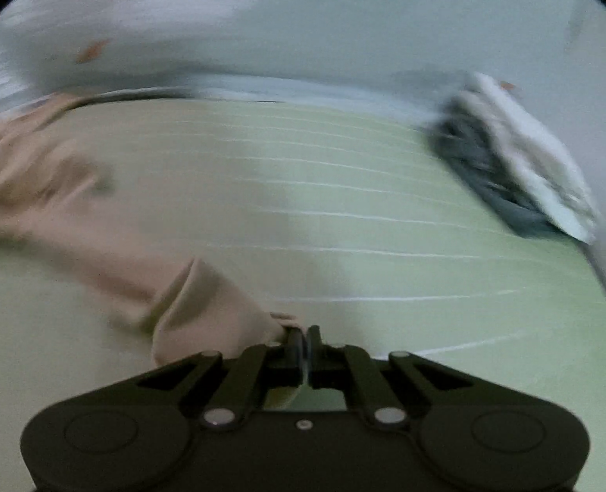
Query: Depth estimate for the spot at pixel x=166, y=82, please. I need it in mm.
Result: about 412 millimetres
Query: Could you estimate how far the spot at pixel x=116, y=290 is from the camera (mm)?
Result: about 150 millimetres
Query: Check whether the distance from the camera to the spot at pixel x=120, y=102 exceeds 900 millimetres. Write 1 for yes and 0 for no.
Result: 0
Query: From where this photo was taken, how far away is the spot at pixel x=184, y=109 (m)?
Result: about 0.386 metres
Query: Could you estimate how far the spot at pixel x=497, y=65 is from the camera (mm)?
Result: about 437 millimetres
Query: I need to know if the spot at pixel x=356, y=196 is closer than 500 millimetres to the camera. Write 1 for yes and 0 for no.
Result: 1
